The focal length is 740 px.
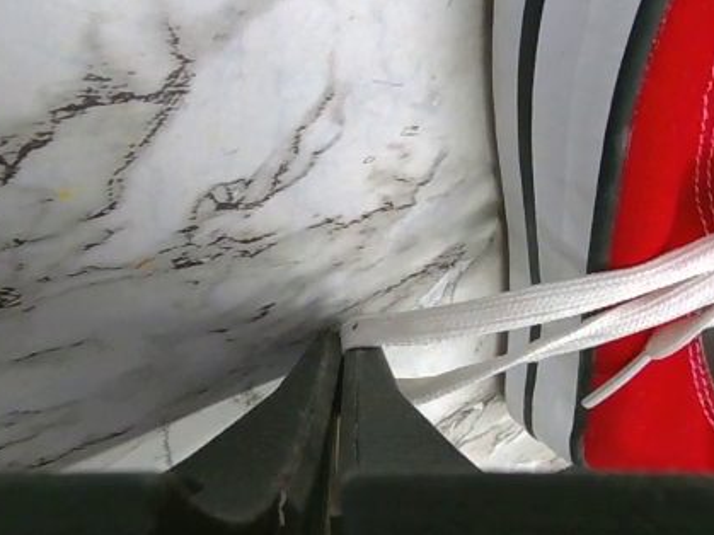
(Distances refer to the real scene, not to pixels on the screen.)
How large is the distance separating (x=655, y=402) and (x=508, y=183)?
7.1 centimetres

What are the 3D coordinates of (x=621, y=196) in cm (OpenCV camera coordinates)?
(4.2, -1.1, 11.6)

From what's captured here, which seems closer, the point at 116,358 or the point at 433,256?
the point at 116,358

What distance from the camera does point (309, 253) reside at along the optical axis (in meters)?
0.129

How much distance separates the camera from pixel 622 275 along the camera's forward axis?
127 millimetres

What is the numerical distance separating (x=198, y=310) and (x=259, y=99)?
0.127 ft

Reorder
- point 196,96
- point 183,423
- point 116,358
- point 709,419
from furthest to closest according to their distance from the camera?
1. point 709,419
2. point 183,423
3. point 116,358
4. point 196,96

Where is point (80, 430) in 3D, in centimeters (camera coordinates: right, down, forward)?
(-4.6, 2.7, 12.5)

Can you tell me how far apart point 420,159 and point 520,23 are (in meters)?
0.031

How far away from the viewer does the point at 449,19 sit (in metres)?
0.112

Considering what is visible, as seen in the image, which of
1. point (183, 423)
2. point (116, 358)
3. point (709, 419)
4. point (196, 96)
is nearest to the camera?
point (196, 96)

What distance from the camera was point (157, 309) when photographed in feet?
0.384

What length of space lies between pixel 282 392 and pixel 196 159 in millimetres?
35

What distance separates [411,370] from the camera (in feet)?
0.592

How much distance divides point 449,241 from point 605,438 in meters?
0.068

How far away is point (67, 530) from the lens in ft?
0.108

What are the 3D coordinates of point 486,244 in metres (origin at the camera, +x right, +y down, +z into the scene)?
(0.029, -0.005, 0.163)

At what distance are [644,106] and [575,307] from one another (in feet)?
0.126

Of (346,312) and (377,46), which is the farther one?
(346,312)

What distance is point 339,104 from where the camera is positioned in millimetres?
111

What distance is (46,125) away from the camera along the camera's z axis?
0.086 m

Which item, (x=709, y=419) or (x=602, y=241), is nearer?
(x=602, y=241)

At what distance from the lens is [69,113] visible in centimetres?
8.7
